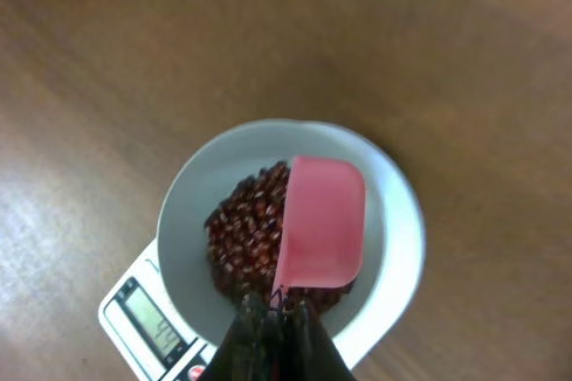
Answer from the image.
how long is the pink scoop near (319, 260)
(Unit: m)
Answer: 0.037m
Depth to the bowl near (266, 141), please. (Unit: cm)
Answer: 22.1cm
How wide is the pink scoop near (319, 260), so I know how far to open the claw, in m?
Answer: 0.023m
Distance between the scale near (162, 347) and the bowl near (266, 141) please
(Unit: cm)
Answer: 16.0cm
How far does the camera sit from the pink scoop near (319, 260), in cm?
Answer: 10.3cm
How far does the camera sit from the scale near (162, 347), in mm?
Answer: 258mm
